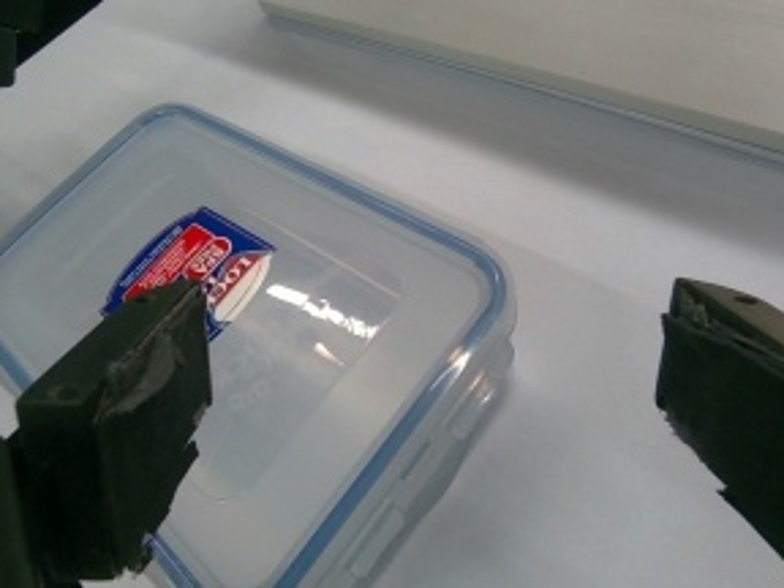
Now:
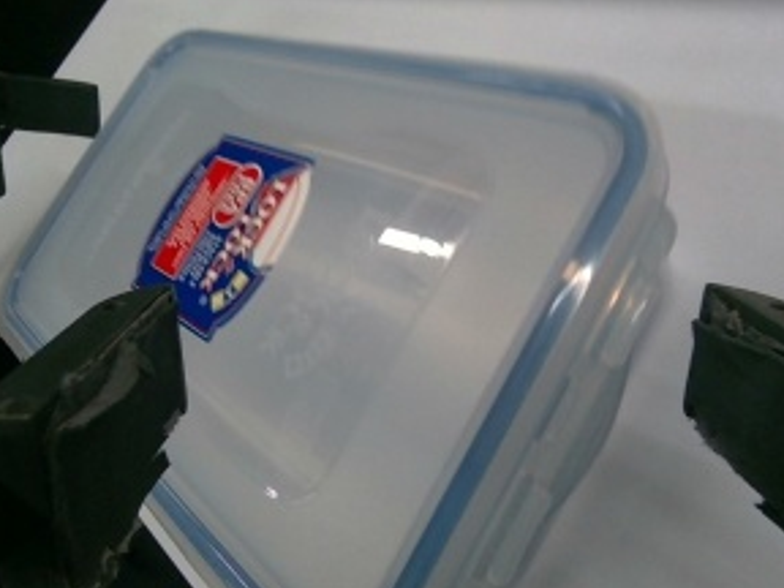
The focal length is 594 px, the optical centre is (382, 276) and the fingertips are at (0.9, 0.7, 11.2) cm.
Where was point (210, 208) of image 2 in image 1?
[183, 264]
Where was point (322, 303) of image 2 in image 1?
[266, 358]
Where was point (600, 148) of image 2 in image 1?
[477, 290]
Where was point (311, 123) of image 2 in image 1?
[275, 216]
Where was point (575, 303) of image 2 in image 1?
[449, 383]
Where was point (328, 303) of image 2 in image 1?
[270, 359]
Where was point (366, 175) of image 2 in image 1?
[313, 270]
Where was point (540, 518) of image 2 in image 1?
[394, 535]
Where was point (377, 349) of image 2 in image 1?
[301, 400]
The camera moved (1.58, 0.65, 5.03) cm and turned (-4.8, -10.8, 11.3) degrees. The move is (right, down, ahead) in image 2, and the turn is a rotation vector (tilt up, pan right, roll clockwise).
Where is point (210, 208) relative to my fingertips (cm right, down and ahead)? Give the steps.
In image 1: (183, 264)
Lens distortion: small
Without the rotation = (183, 264) rotated by (4.8, 10.8, -11.3) degrees = (297, 243)
Disparity in x = 297 - 210 = 87 px
Pixels from centre = 297 - 382 = -85 px
Depth = (focal length * move right - pixels from centre * move ahead) / disparity = (594 * 1.58 - (-85) * 5.03) / 87 = (938.52 - (-427.55)) / 87 = 1366.07 / 87 = 15.7 cm
Right of the camera = (x - centre x) * depth / focal length = (210 - 382) * 15.7 / 594 = -4.5 cm
Down from the camera = (y - centre y) * depth / focal length = (208 - 276) * 15.7 / 594 = -1.8 cm
Offset = (right, down, depth) - fingertips = (-4.5, -1.8, 15.7) - (0.9, 0.7, 11.2) = (-5.4, -2.5, 4.5) cm
Between the fingers? no
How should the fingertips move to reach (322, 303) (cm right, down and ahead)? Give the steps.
In image 1: (266, 358)
Lens distortion: small
Without the rotation = (266, 358) rotated by (4.8, 10.8, -11.3) degrees = (392, 317)
Disparity in x = 392 - 322 = 70 px
Pixels from centre = 392 - 382 = 10 px
Depth = (focal length * move right - pixels from centre * move ahead) / disparity = (594 * 1.58 - 10 * 5.03) / 70 = (938.52 - 50.3) / 70 = 888.22 / 70 = 12.7 cm
Right of the camera = (x - centre x) * depth / focal length = (322 - 382) * 12.7 / 594 = -1.3 cm
Down from the camera = (y - centre y) * depth / focal length = (303 - 276) * 12.7 / 594 = 0.6 cm
Offset = (right, down, depth) - fingertips = (-1.3, 0.6, 12.7) - (0.9, 0.7, 11.2) = (-2.2, -0.1, 1.5) cm
Between the fingers? maybe
